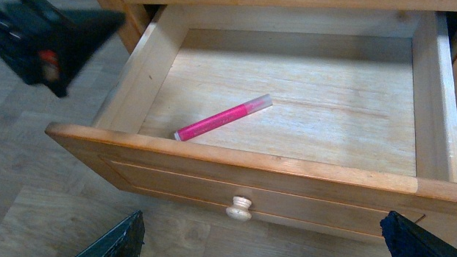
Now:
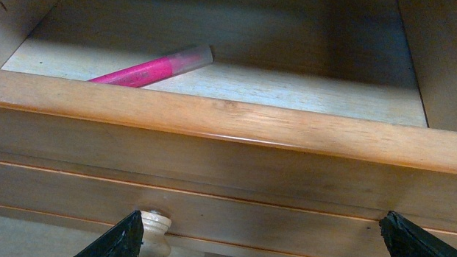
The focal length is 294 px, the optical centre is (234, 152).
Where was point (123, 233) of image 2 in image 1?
on the gripper
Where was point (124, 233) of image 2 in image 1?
on the gripper
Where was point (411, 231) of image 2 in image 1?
on the gripper
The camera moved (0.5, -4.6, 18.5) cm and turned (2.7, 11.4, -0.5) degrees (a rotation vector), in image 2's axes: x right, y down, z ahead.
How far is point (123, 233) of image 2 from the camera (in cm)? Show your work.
In image 1: it moves with the camera, so can't triangulate
Estimated depth ≈ 8.5 cm
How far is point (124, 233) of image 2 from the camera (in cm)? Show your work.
In image 1: it moves with the camera, so can't triangulate
Estimated depth ≈ 8.4 cm
